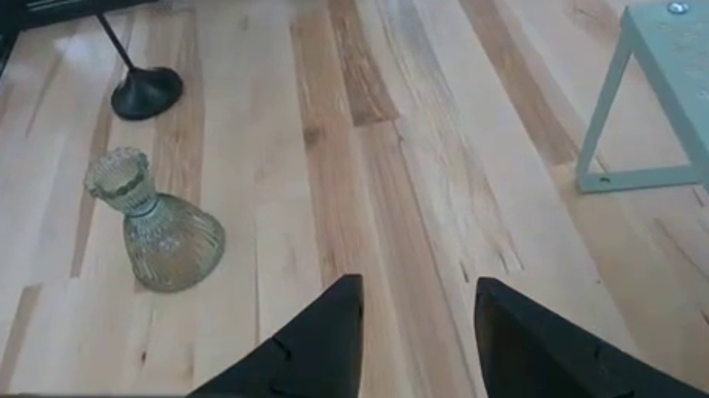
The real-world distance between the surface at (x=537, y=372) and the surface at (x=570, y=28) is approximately 18.6 inches.
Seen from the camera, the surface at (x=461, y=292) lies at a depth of 12.7 inches.
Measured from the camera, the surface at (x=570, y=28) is 18.5 inches away.
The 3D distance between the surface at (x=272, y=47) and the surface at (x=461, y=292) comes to 12.9 inches.
